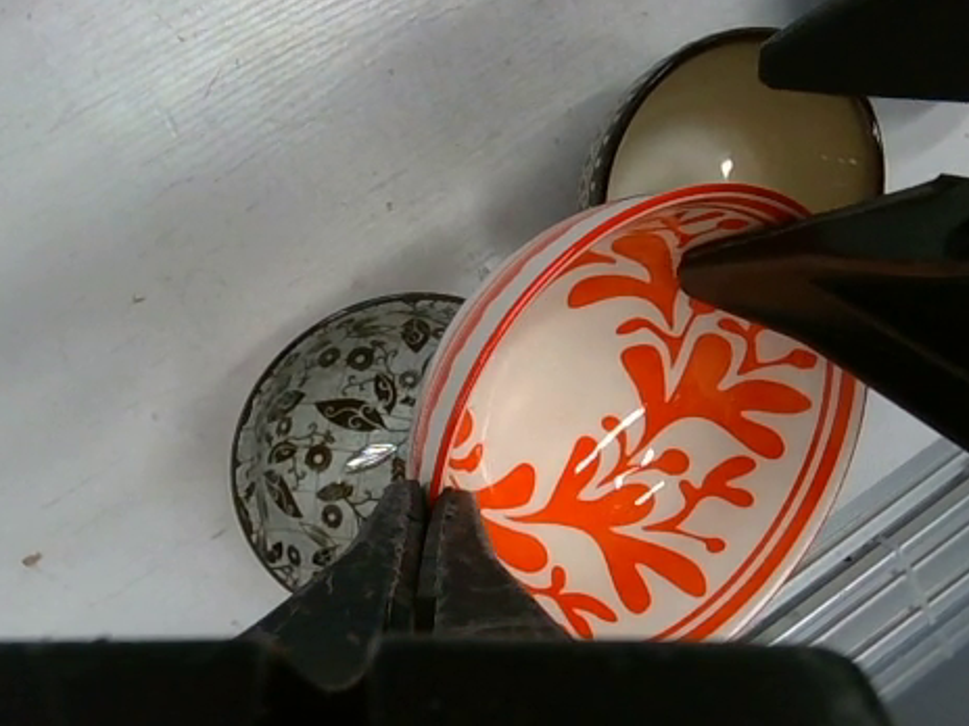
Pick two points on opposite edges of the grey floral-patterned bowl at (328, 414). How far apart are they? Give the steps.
Actual size ≈ 9.7 cm
Opposite edges: (276, 579), (370, 301)
Size in pixels = √((370 − 276)² + (579 − 301)²) = 293 px
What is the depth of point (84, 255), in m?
0.28
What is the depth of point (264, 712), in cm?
4.1
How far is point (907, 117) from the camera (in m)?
0.35
